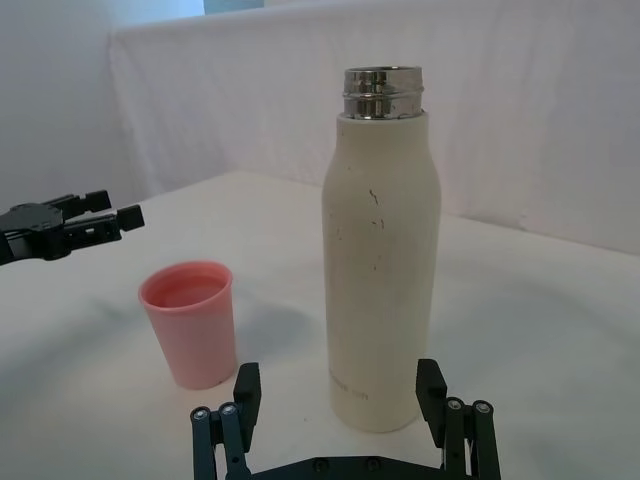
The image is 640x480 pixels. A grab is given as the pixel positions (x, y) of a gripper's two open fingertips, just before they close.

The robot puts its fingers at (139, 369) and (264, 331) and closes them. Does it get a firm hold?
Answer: No

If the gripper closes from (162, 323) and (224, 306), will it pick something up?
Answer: No

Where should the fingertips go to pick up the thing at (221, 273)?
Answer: [[132, 330], [249, 300]]

